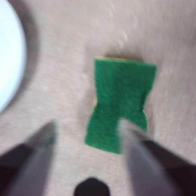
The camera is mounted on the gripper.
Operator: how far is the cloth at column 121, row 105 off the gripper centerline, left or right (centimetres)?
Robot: Just about 3.6 cm right.
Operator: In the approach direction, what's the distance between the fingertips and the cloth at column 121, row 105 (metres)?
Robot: Around 0.086 m forward.
